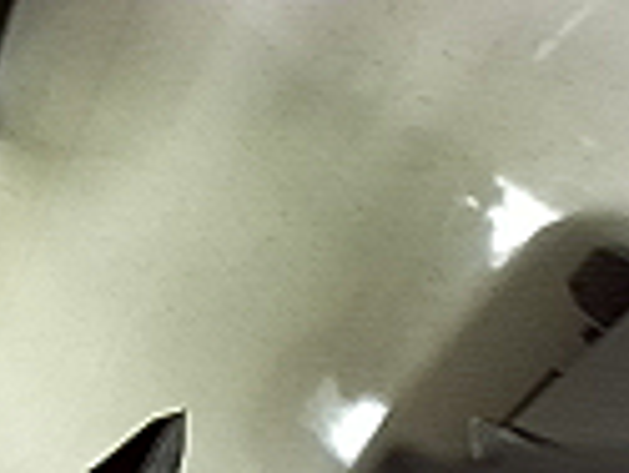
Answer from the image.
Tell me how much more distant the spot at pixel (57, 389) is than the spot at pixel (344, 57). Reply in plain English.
From the viewpoint, the spot at pixel (57, 389) is farther than the spot at pixel (344, 57) by approximately 10 inches.
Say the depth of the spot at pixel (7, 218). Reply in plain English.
The distance between the lens and the spot at pixel (7, 218) is 31 inches.
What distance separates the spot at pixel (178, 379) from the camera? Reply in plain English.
The camera is separated from the spot at pixel (178, 379) by 31 inches.
